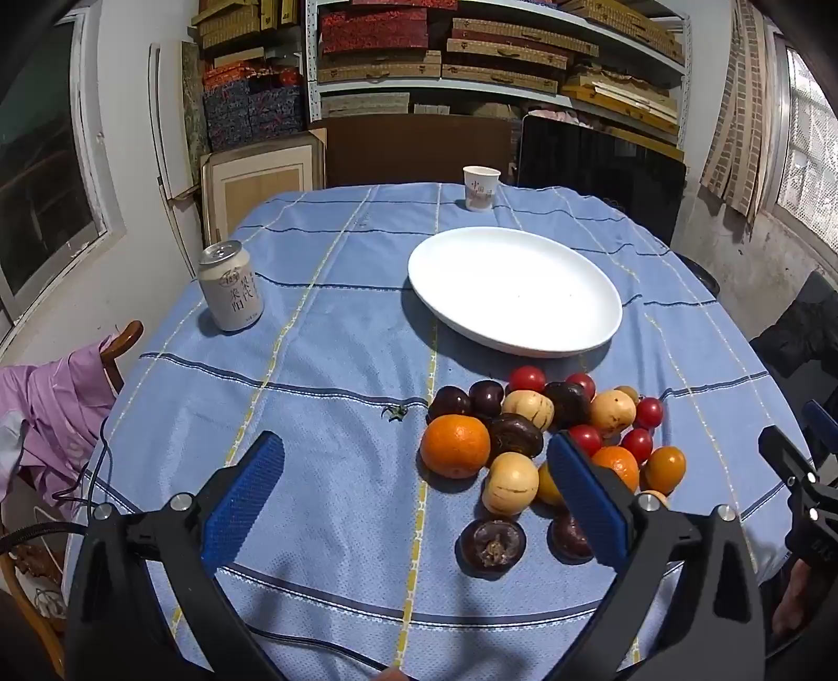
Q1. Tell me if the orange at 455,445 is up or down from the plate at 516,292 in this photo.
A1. Down

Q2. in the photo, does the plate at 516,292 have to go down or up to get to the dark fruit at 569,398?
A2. Down

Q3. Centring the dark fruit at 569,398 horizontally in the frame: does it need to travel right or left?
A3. Left

